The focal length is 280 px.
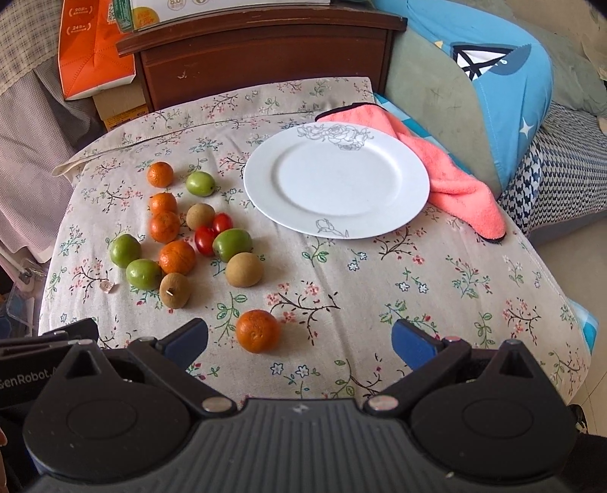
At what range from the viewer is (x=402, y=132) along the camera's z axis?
0.362m

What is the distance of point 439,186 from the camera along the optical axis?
0.279 m

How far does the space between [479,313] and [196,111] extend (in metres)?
0.466

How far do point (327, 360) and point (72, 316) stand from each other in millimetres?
245

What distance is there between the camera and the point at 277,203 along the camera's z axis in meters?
0.273

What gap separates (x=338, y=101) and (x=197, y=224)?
0.347 meters

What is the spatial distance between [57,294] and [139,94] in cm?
44.8

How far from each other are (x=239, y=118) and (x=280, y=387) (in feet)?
1.294

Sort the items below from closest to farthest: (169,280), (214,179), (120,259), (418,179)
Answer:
(169,280) → (120,259) → (418,179) → (214,179)

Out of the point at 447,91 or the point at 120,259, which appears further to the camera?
the point at 447,91

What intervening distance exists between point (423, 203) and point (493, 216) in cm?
9.0

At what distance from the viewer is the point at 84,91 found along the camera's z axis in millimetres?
364

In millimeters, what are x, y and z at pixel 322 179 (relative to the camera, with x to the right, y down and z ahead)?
(25, -84, 303)

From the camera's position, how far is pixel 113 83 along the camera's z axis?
383mm

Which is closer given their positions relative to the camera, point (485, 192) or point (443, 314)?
point (443, 314)

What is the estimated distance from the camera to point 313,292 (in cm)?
22.6

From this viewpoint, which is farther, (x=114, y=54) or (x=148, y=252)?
(x=114, y=54)

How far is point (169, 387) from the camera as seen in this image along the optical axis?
0.197ft

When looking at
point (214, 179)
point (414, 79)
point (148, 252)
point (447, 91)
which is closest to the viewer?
point (148, 252)

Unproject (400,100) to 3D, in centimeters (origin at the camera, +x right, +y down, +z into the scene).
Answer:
(19.6, -30.0, 46.5)

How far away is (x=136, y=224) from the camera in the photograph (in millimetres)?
276

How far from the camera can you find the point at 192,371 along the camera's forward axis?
0.620 ft

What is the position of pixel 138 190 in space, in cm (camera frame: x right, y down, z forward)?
(-20.2, -8.2, 30.9)
